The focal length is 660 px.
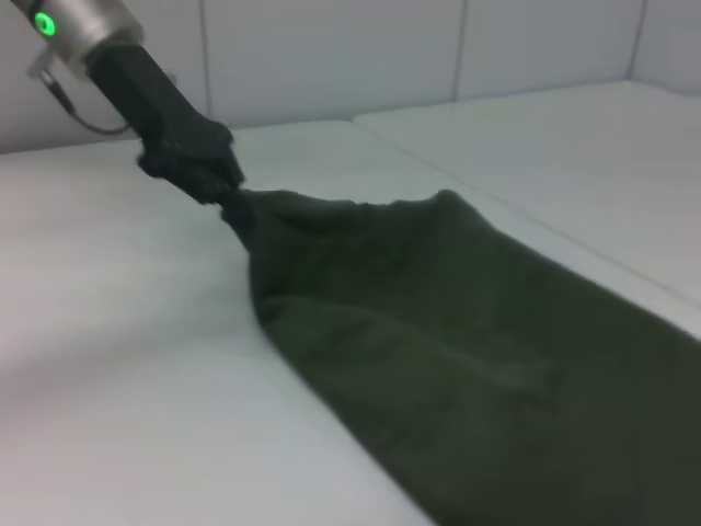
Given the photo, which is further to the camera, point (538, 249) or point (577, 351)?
point (538, 249)

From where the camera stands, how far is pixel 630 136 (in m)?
0.866

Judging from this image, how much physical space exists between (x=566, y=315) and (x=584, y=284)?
48mm

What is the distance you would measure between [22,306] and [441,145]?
536mm

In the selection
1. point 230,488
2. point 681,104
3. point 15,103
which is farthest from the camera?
point 681,104

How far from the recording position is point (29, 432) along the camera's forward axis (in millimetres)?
365

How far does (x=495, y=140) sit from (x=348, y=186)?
0.251 meters

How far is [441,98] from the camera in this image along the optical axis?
3.350ft

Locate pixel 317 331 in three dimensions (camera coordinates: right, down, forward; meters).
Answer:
(-0.027, 0.044, 0.448)

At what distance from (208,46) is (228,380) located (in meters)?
0.551

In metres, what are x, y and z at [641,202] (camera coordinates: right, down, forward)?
(0.279, -0.063, 0.656)

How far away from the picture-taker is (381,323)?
0.455 metres

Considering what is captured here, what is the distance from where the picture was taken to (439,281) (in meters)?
0.508

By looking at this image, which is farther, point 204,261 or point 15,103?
point 15,103

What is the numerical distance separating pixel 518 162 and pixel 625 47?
1.664 ft

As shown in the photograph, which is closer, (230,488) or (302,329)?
(230,488)

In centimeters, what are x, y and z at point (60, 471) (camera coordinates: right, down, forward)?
(-15.0, 10.5, 34.1)

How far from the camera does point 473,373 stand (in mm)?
406

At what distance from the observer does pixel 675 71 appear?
1079 millimetres

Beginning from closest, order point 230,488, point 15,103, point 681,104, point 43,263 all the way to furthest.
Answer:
point 230,488 < point 43,263 < point 15,103 < point 681,104

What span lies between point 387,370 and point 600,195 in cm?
36.9

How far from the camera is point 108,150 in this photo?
80.1cm

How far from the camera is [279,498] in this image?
32.7 cm
